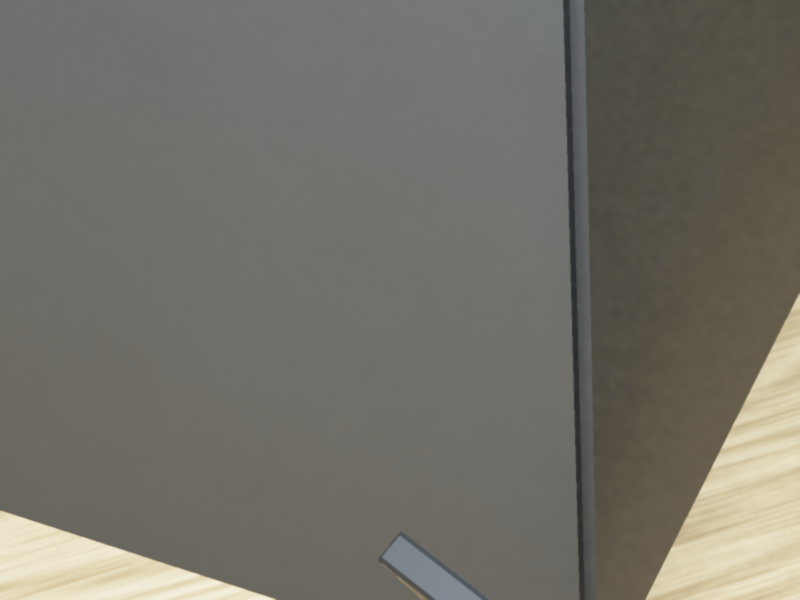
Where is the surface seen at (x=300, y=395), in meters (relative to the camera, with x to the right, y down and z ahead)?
(-0.026, 0.025, 0.827)

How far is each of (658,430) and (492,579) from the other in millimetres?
61

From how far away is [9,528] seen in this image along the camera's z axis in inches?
36.35

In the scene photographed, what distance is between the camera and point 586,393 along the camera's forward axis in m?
0.783

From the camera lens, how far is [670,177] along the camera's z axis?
0.797 metres

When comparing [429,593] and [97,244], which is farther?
[97,244]

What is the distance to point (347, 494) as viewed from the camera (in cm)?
84.9

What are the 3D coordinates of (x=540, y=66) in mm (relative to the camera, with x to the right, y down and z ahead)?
(32, -52, 706)

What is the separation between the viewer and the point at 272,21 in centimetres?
73.3

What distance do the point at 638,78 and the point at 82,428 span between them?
0.712ft

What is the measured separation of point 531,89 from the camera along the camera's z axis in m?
0.712

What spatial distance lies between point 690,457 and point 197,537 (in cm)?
14.2

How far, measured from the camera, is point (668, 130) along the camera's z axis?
783 mm

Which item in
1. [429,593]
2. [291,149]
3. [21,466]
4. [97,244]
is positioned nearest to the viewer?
[429,593]

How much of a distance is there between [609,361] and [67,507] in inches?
7.81

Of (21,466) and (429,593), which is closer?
(429,593)

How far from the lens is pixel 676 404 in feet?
2.836

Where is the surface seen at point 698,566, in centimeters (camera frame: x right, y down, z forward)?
(8.5, 7.6, 89.8)

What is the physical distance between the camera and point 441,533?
843 mm

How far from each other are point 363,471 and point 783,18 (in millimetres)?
170

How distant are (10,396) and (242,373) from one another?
0.285 ft

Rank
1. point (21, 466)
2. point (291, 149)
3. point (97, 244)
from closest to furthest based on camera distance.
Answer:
1. point (291, 149)
2. point (97, 244)
3. point (21, 466)
